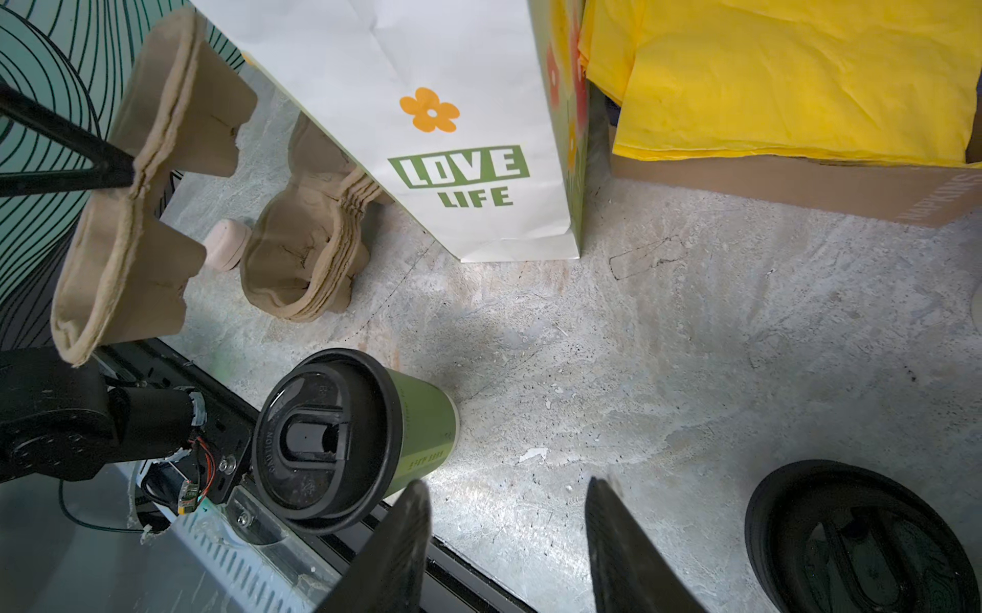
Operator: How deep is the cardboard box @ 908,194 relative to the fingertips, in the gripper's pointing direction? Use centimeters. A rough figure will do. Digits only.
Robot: 14
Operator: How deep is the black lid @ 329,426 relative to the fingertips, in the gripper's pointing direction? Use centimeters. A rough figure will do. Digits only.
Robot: 7
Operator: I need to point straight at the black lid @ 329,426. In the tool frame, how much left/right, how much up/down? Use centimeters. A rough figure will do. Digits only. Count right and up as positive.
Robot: -9, -4
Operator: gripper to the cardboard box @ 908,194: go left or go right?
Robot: right
